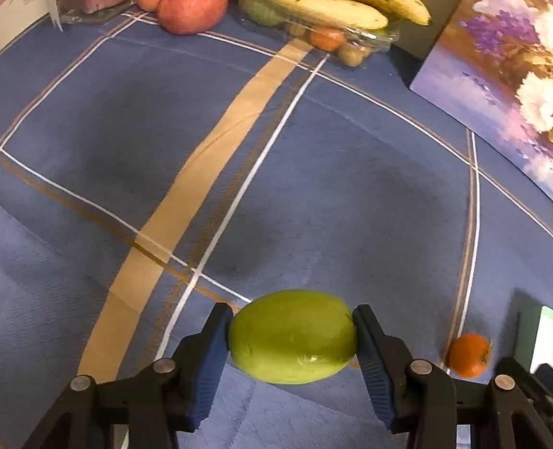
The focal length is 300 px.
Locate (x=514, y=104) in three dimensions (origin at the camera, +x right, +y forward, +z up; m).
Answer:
(0.278, 0.240, 0.145)

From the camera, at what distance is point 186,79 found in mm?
232

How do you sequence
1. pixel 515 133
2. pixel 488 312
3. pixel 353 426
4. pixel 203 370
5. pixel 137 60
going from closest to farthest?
pixel 203 370, pixel 353 426, pixel 488 312, pixel 137 60, pixel 515 133

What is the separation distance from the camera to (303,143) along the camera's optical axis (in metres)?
0.225

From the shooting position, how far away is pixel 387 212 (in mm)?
215

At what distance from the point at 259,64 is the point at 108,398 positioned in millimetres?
282

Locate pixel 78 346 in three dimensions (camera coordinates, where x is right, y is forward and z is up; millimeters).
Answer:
(-123, 140, -74)

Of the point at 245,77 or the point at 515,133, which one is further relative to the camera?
the point at 515,133

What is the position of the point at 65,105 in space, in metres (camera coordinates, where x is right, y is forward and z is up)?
(-0.193, 0.201, 0.109)

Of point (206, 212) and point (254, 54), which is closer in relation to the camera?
point (206, 212)

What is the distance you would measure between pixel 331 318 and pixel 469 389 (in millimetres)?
53

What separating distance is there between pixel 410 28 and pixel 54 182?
43.6cm

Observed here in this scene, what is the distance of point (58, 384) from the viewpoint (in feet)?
0.415

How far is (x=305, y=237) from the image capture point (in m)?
0.196

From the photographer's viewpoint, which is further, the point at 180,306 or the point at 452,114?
the point at 452,114

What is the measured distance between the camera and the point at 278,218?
0.197 meters

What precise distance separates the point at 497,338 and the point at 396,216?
15.1 cm

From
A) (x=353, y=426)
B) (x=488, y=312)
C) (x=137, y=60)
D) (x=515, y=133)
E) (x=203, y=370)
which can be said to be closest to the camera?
(x=203, y=370)

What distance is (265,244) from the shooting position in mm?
188

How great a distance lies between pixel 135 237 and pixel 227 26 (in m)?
0.260

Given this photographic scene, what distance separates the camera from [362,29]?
243 millimetres

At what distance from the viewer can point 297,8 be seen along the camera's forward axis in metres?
0.236
